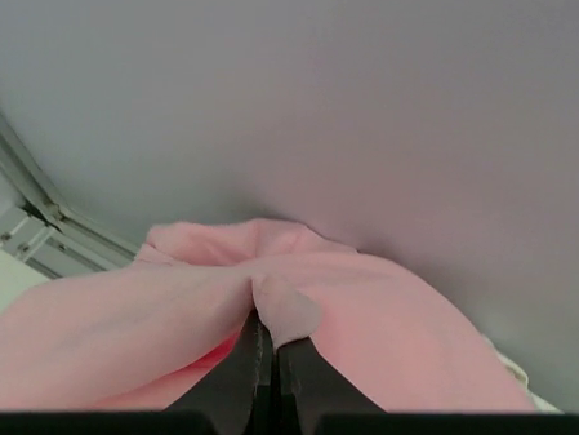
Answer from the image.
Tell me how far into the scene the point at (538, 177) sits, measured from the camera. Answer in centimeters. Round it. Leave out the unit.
22
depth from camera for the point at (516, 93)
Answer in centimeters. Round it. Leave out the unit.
20
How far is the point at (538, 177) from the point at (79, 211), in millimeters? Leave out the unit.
500
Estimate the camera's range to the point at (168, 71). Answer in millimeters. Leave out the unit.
310
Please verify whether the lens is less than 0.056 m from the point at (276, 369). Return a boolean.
False
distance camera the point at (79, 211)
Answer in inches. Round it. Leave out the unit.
23
